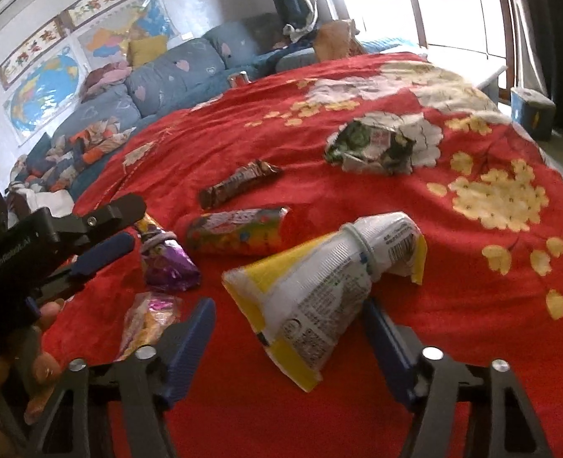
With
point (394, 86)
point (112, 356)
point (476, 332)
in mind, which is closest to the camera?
point (476, 332)

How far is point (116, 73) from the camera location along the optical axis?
69.47 inches

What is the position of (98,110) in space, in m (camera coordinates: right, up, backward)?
(-1.627, 1.058, -1.666)

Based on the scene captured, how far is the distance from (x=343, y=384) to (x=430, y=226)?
100 millimetres

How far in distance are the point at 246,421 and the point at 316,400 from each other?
0.035 meters

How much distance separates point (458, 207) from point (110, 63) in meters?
2.903

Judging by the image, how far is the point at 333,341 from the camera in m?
0.102

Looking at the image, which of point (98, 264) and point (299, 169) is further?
point (299, 169)

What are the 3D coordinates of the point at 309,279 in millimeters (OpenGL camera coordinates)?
(12, -21, -106)

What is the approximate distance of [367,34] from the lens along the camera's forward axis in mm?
1581

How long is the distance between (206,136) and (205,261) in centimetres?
24.2

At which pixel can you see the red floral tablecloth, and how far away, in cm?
(375,380), 9.3 cm

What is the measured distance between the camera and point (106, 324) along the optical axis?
17.2cm

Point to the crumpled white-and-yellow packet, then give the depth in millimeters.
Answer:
(325, 279), 104 millimeters

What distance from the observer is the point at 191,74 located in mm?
2027

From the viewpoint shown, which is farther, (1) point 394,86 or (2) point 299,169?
(1) point 394,86

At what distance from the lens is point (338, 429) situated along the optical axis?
0.082m

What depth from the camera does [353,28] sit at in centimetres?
70.5

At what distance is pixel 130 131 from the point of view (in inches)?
60.87
